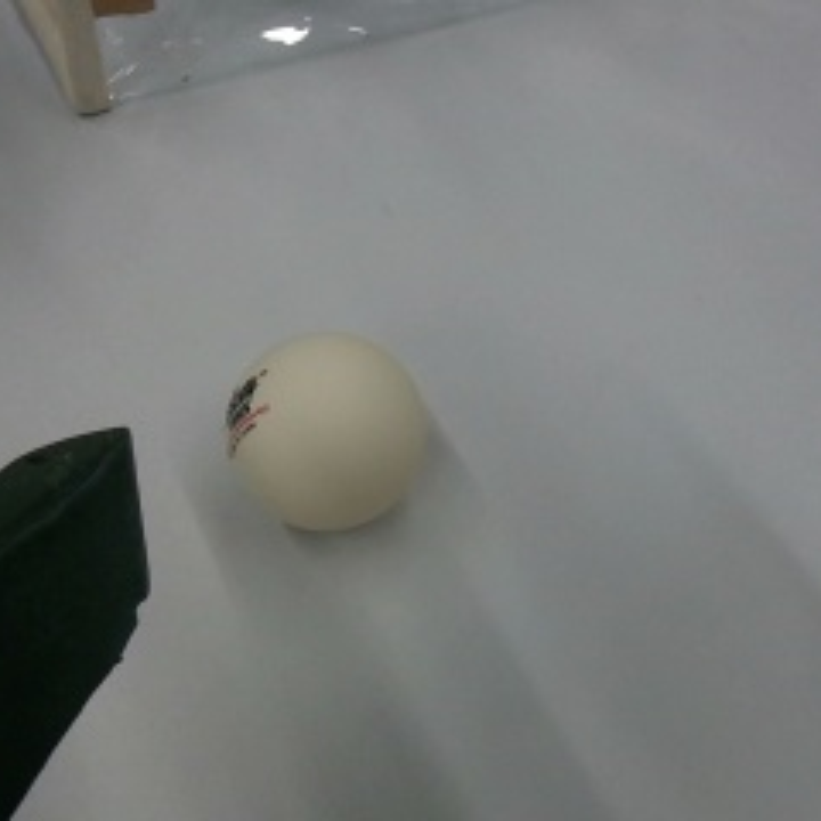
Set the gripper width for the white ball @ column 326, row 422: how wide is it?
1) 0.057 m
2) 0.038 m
2) 0.038 m

